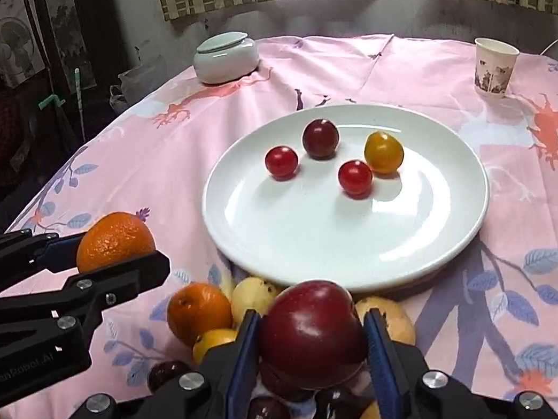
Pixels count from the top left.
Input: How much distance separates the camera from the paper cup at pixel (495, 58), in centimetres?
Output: 37.4 centimetres
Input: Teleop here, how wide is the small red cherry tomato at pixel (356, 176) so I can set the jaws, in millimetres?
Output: 30 millimetres
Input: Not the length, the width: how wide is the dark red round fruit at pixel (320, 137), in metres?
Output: 0.038 metres
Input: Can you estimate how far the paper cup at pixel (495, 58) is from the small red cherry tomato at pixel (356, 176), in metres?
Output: 0.319 metres
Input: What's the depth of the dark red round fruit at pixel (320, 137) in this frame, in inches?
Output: 12.9 inches
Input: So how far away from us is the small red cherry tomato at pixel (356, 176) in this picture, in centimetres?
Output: 28.5 centimetres
